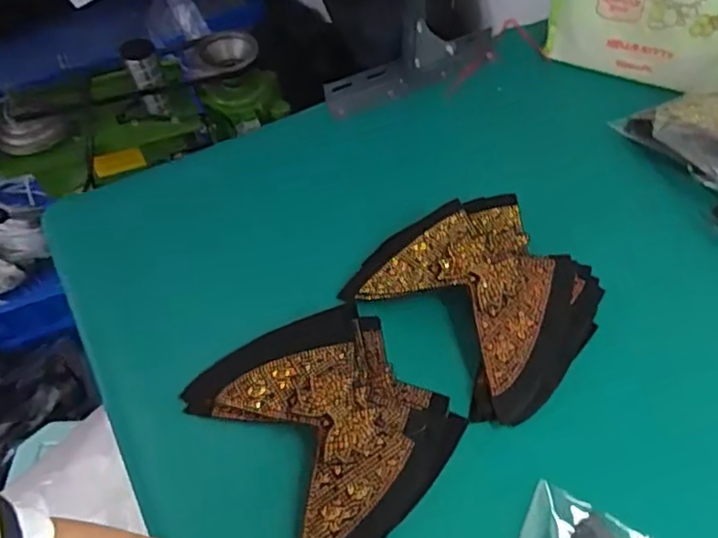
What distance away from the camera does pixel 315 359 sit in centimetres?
58.5

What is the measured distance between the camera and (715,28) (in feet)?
2.391

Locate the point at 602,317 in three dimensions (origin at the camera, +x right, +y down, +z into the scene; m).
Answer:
(0.320, 0.065, 0.812)

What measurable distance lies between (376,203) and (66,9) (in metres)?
1.588

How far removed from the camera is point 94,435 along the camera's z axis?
0.929m

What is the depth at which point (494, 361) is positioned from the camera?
0.572m

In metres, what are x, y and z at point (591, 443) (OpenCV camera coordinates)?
(0.299, 0.225, 0.788)

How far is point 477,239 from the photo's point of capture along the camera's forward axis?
24.56 inches

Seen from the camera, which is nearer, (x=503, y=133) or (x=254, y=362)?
(x=254, y=362)

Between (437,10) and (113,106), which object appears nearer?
(113,106)

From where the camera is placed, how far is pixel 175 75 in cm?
117.1

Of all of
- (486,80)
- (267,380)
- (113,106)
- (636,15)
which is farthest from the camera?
(113,106)

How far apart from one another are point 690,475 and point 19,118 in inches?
45.53

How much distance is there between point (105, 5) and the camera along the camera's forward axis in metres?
1.983

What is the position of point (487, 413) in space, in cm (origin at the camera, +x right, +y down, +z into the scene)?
(11.8, 13.2, 56.8)

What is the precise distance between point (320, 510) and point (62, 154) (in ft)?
2.937

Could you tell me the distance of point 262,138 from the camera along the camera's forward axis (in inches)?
32.65

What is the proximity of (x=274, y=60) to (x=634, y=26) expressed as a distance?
38.38 inches

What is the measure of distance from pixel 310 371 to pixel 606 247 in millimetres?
454

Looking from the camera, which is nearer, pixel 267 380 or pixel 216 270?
pixel 267 380

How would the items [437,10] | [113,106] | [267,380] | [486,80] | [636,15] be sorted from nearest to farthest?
[267,380], [636,15], [486,80], [113,106], [437,10]

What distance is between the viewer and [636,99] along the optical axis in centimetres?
79.8

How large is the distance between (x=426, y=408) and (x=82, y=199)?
1.632 feet
